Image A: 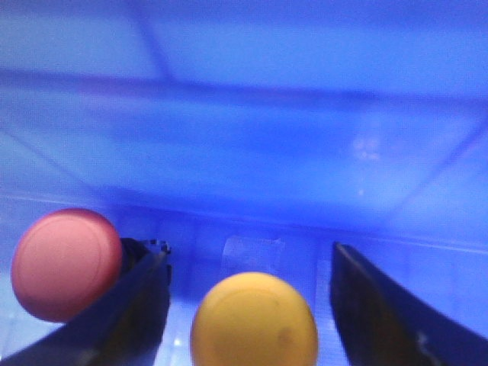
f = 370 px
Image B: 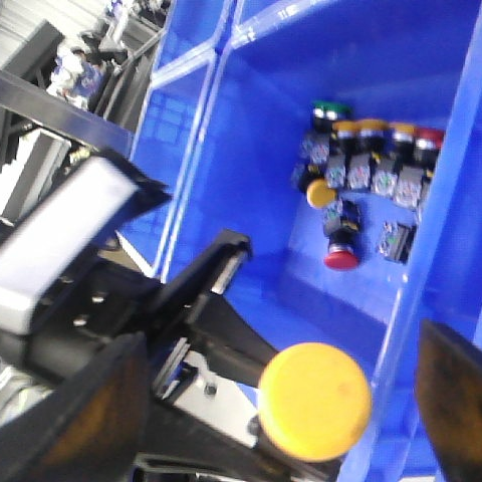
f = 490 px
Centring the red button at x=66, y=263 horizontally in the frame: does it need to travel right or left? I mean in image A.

right

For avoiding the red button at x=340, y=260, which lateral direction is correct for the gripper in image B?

left

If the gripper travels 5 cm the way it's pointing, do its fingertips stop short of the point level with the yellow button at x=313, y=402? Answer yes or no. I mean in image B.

No.

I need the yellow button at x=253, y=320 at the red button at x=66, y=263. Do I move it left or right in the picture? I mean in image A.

left

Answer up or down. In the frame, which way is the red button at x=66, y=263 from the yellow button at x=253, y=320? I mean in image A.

up

